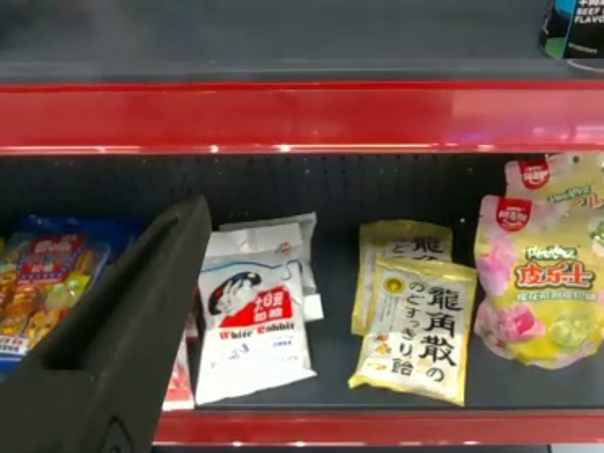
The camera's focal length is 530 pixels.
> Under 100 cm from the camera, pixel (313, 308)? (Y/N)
Y
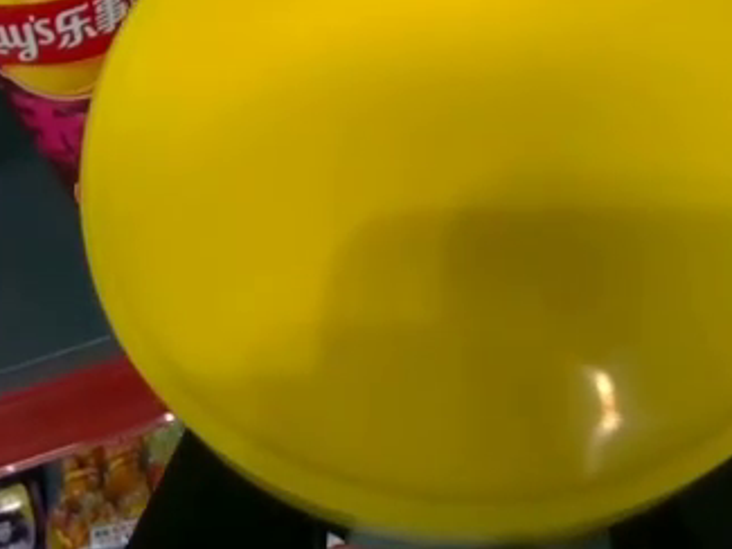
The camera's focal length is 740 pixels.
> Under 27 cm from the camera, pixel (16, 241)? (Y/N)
N
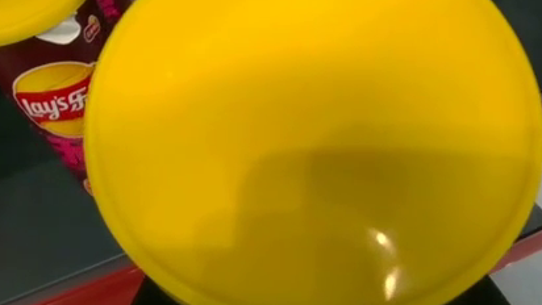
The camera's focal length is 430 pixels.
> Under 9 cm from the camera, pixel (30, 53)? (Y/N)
N
